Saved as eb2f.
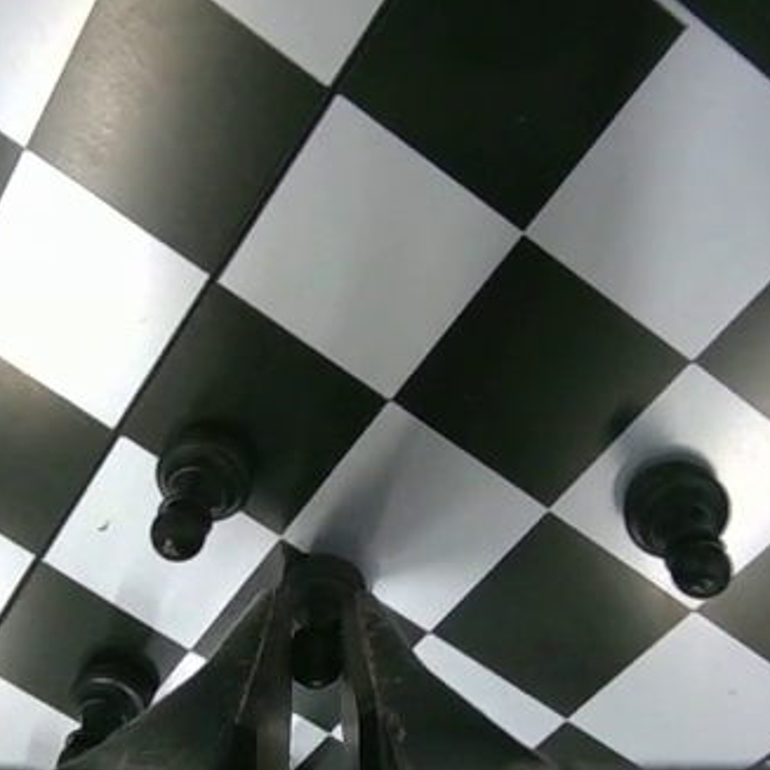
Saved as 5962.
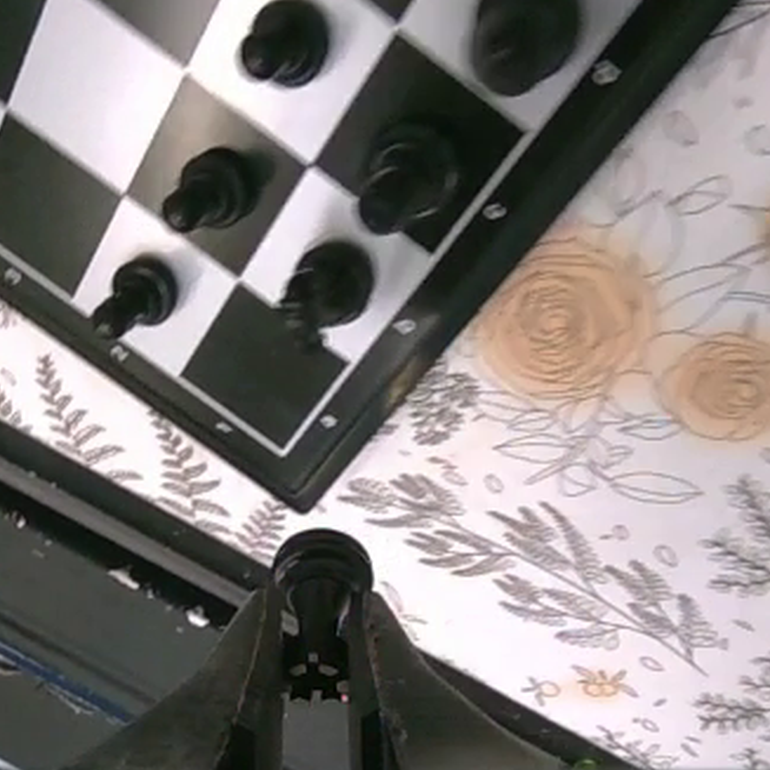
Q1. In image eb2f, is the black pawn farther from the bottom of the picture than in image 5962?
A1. No

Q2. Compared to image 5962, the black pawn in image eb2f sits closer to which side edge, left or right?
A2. Right

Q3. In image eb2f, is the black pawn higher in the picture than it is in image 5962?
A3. No

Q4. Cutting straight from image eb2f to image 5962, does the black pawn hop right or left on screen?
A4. Left

